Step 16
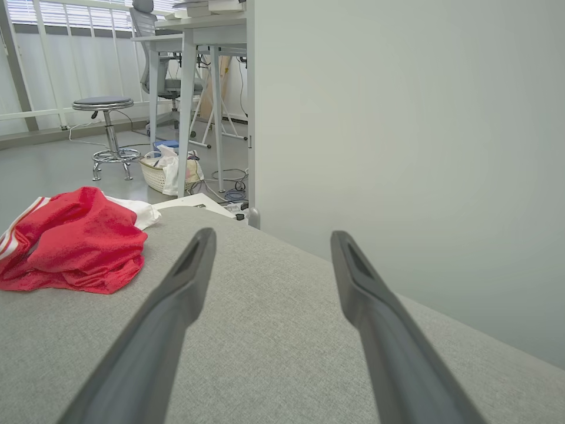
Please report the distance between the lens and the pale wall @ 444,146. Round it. Approximately 19 inches.
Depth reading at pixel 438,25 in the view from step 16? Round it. Estimated at 17 inches.
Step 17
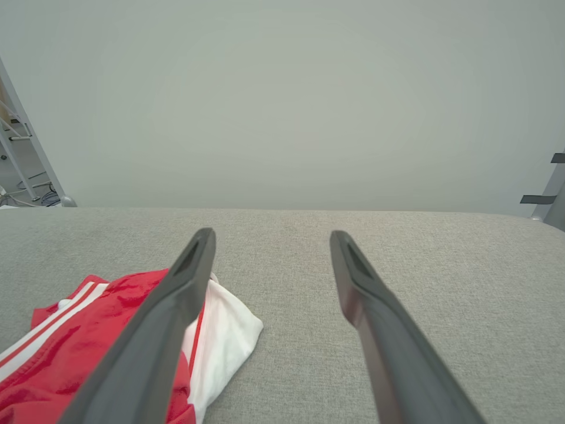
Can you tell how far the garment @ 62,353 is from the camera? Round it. About 7 inches from the camera.
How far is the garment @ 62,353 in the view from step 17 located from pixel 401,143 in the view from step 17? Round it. 24 inches or so.
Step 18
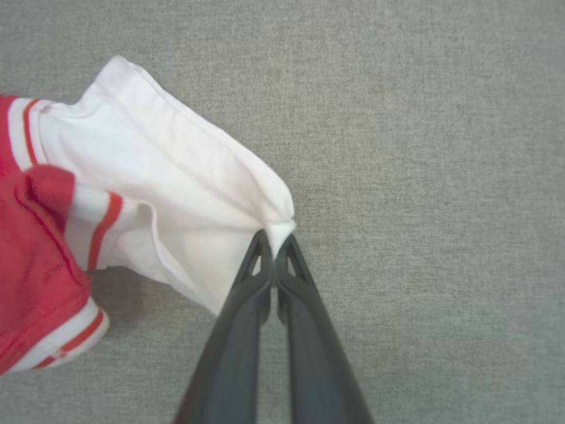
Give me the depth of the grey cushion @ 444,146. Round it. Roughly 6 inches.
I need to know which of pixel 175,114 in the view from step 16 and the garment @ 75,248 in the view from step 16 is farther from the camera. Pixel 175,114 in the view from step 16 sits farther back.
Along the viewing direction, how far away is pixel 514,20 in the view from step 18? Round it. Around 6 inches.
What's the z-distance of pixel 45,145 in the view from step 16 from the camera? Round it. Somewhere near 91 inches.
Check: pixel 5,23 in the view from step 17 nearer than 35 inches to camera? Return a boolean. true
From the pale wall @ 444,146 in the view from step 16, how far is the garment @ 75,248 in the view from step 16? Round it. Estimated: 22 inches.
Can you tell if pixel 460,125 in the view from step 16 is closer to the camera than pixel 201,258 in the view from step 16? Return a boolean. false
